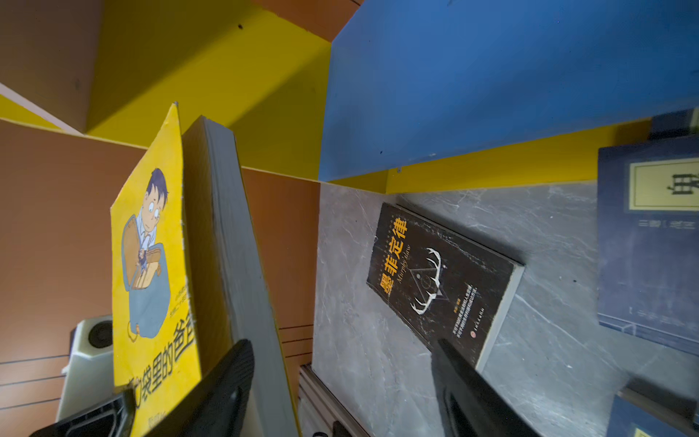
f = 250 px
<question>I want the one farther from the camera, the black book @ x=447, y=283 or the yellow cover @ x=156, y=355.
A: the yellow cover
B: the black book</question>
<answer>B: the black book</answer>
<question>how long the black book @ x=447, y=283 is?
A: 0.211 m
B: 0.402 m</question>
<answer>A: 0.211 m</answer>
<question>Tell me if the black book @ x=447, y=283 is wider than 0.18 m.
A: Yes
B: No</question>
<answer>B: No</answer>
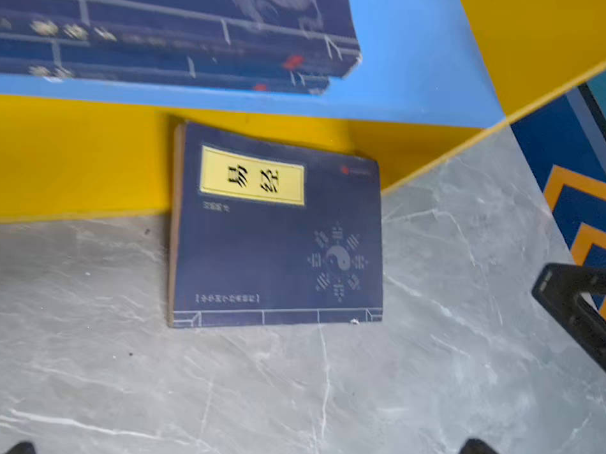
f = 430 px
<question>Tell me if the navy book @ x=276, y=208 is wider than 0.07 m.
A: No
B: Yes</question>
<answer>B: Yes</answer>
